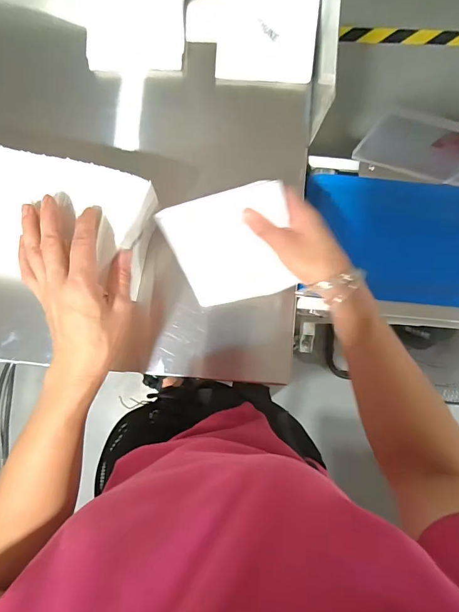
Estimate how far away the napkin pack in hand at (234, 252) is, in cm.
37.2
